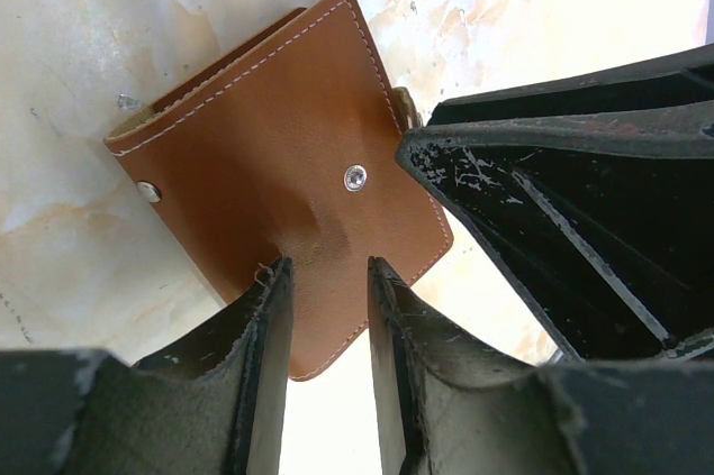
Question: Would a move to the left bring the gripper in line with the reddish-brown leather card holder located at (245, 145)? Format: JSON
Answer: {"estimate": true}

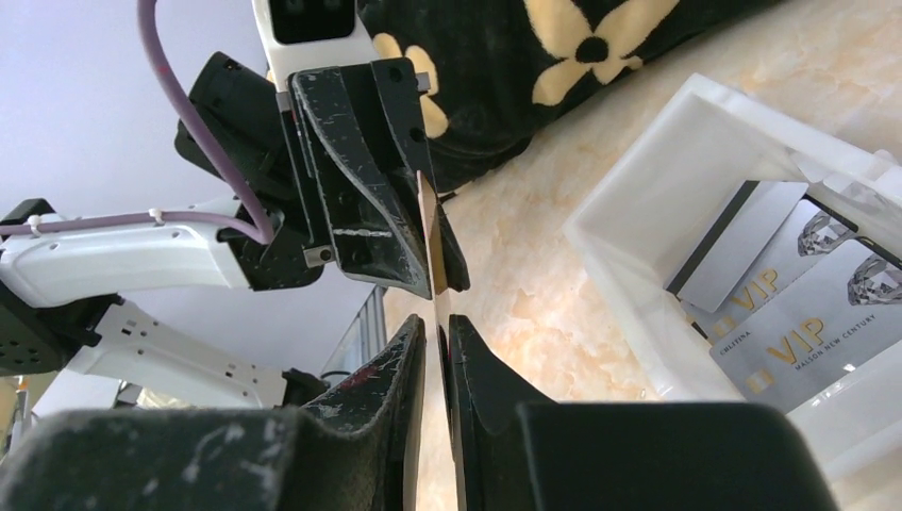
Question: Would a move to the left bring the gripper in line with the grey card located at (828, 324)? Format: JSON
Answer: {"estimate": false}

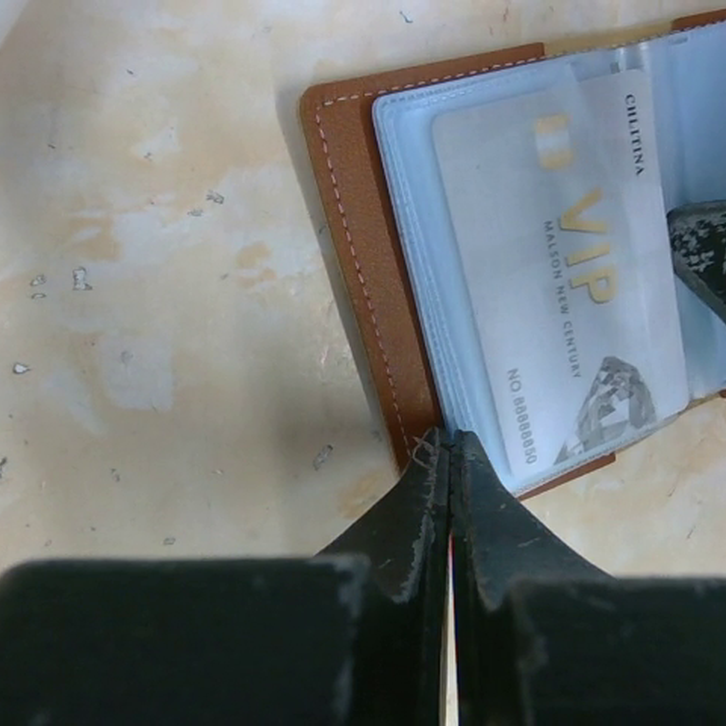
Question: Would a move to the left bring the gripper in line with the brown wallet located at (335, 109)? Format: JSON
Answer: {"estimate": true}

